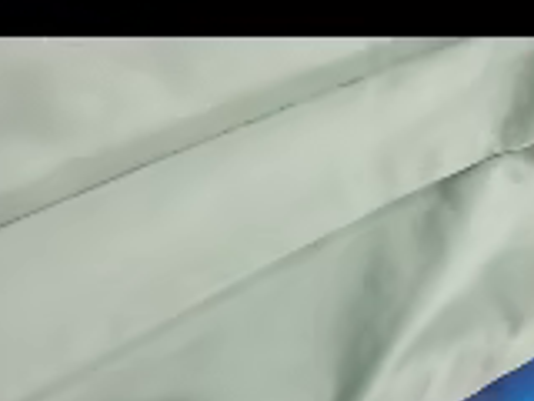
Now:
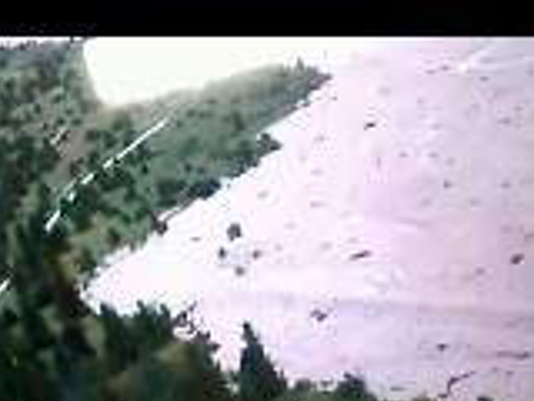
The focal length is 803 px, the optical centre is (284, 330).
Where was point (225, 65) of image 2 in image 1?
out of view
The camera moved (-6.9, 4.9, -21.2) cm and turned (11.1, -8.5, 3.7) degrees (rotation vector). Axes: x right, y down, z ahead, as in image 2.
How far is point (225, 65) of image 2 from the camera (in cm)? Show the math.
In image 1: out of view, so can't triangulate
Depth ≈ 39.4 cm
